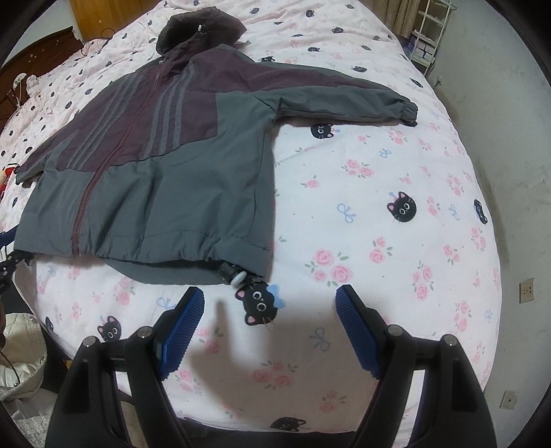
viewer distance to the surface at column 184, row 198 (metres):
0.154
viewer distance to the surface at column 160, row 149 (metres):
0.190
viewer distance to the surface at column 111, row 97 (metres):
0.240
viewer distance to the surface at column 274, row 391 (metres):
0.120
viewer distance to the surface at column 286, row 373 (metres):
0.125
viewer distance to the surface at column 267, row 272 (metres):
0.152
